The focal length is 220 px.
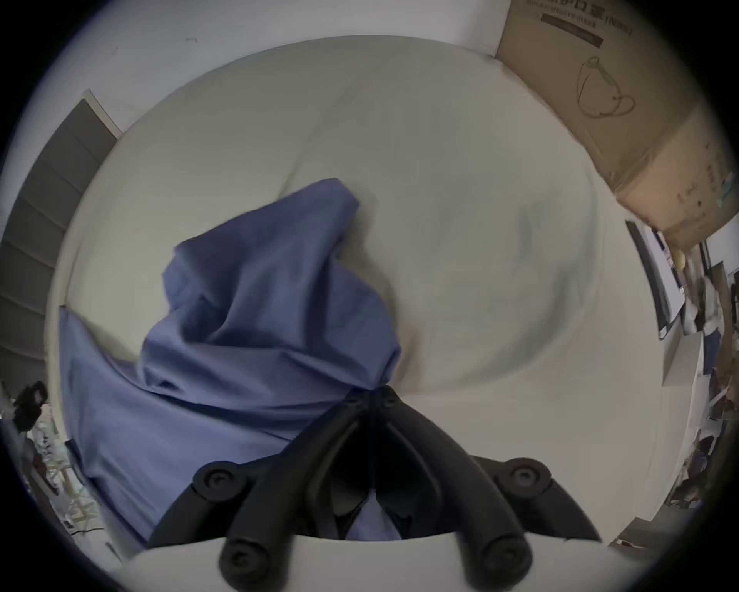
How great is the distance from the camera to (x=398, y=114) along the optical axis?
156mm

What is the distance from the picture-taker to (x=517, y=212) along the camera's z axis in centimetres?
12.7

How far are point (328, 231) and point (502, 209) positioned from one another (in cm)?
11.9

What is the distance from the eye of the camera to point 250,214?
12.4 centimetres

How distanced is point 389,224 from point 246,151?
0.150 metres

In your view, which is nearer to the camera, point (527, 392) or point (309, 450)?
point (309, 450)

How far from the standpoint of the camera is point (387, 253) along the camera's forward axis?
0.389ft

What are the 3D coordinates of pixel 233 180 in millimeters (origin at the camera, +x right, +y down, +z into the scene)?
(-109, -93, 137)

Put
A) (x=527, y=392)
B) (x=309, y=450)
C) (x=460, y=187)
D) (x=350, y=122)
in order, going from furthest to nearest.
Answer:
(x=350, y=122)
(x=460, y=187)
(x=527, y=392)
(x=309, y=450)

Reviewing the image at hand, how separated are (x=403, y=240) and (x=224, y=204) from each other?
0.133 meters

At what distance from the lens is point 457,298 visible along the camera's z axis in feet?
0.365

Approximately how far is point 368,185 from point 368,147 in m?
0.041

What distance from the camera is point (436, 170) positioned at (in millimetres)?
135

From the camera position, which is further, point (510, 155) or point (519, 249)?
point (510, 155)

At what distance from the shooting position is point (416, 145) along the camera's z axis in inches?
5.60

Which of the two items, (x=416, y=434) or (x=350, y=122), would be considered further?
(x=350, y=122)

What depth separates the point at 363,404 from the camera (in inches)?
3.39

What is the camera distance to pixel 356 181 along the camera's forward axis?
0.431 ft

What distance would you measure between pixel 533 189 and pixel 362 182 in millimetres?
142

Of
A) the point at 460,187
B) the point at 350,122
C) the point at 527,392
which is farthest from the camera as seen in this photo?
the point at 350,122

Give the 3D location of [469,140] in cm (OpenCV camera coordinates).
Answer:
(8.7, -13.6, 14.7)

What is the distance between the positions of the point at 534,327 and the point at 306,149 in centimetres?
20.2

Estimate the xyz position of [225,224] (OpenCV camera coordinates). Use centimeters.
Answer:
(-9.8, -4.9, 12.3)
